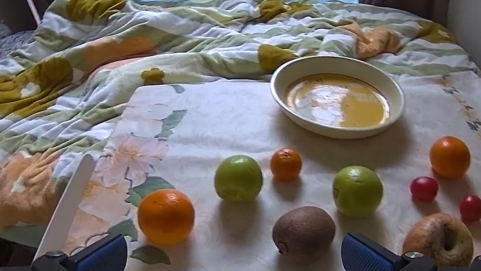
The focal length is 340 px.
- From the camera's view, a person staring at the kiwi seen at <303, 235> hears 'look at the wrinkled yellow apple seen at <438, 240>'. Which way do they turn, right or left?
[1] left
[2] right
- [2]
- To move the cream plate seen at <337, 103> closer to the middle of the picture, which way would it have to go, right or left?
[1] right
[2] left
- [2]
- If the wrinkled yellow apple seen at <438, 240> is struck on the side facing away from the kiwi seen at <303, 235>, which way does it get knocked from the camera's view, right or left?
[1] right
[2] left
- [2]
